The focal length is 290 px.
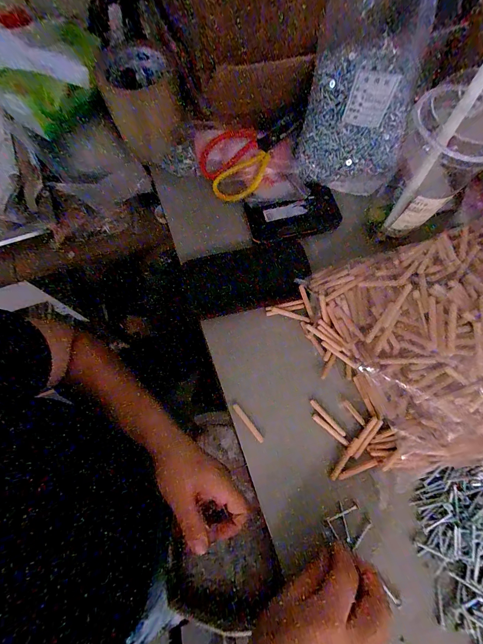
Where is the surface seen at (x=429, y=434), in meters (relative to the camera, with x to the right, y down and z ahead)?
(0.192, 0.115, 0.296)

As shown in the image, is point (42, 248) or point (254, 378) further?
point (42, 248)

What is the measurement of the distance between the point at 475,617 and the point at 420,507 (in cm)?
9.2

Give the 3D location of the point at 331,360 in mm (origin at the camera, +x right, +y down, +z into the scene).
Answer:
(105, 45, 337)

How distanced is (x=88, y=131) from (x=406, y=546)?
0.605 m

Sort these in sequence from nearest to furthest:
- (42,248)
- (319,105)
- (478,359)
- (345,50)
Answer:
1. (478,359)
2. (345,50)
3. (319,105)
4. (42,248)

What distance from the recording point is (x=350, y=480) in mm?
301

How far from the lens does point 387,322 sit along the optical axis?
0.977 feet

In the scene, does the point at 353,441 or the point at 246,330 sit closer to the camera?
the point at 353,441

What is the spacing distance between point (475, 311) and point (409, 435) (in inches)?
5.45

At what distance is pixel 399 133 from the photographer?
35.4 cm

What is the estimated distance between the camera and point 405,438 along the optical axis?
11.90 inches

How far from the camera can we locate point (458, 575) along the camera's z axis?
276 mm

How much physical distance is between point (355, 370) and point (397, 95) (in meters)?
0.304

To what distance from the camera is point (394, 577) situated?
276 millimetres

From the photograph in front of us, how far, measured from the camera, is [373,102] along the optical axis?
312 millimetres

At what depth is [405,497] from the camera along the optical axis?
29.8 centimetres

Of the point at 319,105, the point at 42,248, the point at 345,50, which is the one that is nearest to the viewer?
the point at 345,50

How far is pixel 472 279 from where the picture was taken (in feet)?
0.918

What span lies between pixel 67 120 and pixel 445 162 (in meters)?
0.447

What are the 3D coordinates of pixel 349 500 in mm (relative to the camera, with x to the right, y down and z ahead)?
(110, 182, 295)

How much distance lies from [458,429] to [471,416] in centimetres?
1.8

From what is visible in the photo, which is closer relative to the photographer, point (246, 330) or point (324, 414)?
point (324, 414)
